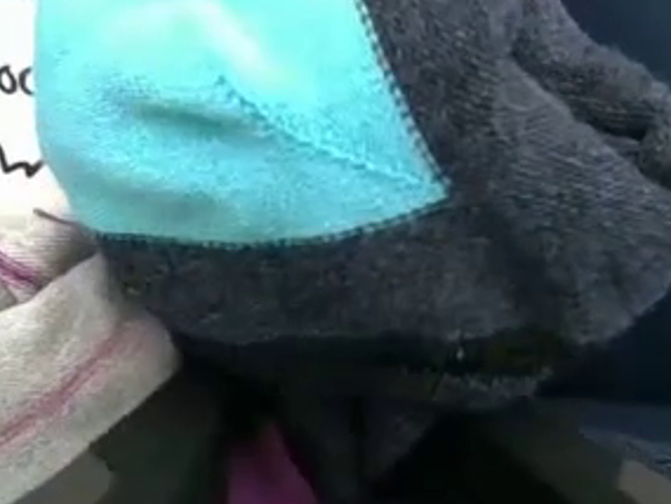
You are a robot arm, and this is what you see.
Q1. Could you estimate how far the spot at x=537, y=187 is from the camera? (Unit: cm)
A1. 6.8

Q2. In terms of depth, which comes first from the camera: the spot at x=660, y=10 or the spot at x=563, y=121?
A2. spot at x=563, y=121

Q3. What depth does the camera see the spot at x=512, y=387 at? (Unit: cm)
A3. 8.1

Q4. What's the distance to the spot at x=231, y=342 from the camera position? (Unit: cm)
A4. 8.0

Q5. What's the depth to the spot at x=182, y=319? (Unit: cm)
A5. 7.8

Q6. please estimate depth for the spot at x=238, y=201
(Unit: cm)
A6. 6.8

